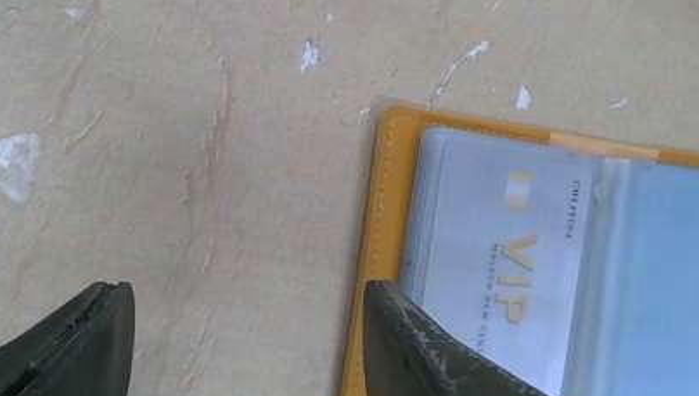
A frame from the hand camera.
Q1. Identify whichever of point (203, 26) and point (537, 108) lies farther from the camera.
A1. point (537, 108)

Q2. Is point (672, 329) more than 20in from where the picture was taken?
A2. no

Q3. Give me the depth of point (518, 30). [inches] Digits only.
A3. 9.2

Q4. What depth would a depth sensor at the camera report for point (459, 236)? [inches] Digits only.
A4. 8.5

